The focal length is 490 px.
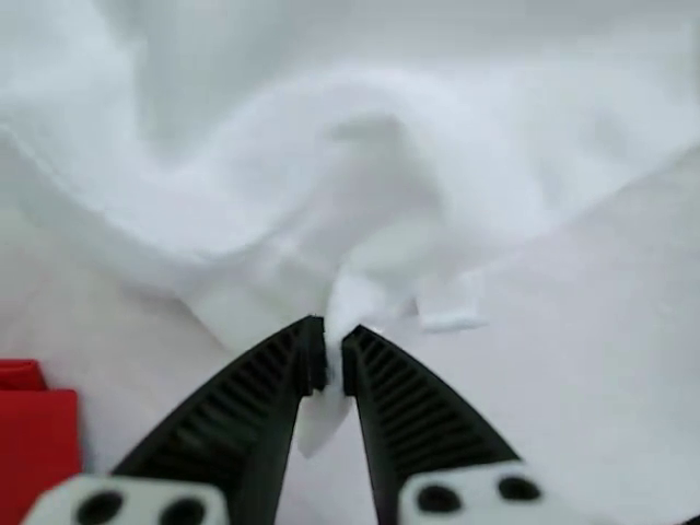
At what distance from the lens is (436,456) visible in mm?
86

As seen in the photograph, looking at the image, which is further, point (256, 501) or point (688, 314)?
point (688, 314)

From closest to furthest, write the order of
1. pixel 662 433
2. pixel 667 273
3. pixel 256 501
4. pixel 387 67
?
pixel 256 501, pixel 387 67, pixel 667 273, pixel 662 433

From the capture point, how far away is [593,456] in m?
0.178

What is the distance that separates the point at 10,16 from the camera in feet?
0.406

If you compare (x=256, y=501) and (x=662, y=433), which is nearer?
(x=256, y=501)

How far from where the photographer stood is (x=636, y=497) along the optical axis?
0.608ft

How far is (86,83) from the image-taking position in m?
0.131

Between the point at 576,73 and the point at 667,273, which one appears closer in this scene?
the point at 576,73

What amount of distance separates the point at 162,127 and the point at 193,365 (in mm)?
77

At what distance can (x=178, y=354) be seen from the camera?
16.2 centimetres

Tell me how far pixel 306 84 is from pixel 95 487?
4.03 inches

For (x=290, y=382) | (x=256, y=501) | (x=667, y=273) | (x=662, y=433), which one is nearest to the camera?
(x=256, y=501)

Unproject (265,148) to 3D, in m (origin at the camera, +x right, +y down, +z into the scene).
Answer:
(-0.023, -0.032, 0.137)

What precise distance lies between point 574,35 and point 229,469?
127 mm

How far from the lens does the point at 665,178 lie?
139mm

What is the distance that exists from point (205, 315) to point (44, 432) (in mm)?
63

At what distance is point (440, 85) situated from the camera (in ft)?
0.430

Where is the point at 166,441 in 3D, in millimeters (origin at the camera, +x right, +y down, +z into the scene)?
(-32, 32, 87)

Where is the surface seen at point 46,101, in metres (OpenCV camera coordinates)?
(-0.080, -0.043, 0.131)

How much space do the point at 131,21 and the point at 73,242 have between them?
0.212 feet

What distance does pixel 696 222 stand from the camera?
144 mm
